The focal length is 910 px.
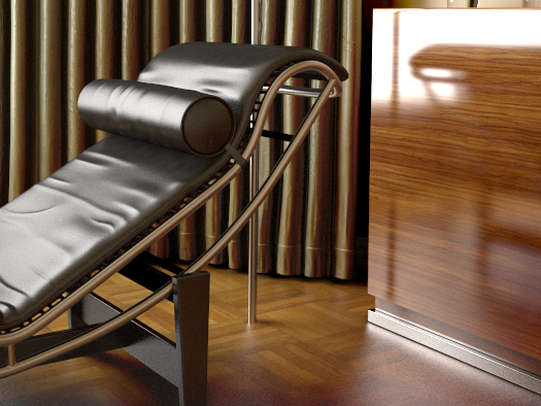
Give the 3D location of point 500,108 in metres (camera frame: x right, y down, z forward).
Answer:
(0.55, -0.22, 2.13)

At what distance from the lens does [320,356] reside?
241 centimetres

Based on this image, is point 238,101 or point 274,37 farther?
point 274,37

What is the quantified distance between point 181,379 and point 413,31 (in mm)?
1065

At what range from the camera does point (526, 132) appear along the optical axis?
2.08 metres

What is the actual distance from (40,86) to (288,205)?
3.10 feet

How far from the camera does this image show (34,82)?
321cm

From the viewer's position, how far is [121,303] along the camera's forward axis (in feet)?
9.37

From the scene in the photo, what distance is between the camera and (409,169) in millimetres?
2433

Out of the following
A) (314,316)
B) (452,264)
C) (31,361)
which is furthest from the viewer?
(314,316)

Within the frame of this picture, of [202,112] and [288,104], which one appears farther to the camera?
[288,104]

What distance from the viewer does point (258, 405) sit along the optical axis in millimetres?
2120

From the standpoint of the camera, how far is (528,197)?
210cm

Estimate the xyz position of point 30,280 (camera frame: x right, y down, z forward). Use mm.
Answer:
(-458, 144, 1829)

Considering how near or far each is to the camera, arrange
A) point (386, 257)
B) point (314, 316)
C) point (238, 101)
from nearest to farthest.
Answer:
point (238, 101) → point (386, 257) → point (314, 316)

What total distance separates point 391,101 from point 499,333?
2.21 ft

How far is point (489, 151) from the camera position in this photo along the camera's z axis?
2.18 meters

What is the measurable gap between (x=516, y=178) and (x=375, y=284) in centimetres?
63

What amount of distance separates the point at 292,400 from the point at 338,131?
42.8 inches

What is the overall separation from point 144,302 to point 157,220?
6.4 inches

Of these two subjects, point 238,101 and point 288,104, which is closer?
point 238,101

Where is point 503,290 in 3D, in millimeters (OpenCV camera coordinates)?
(559, 208, 2198)

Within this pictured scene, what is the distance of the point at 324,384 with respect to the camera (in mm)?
2229
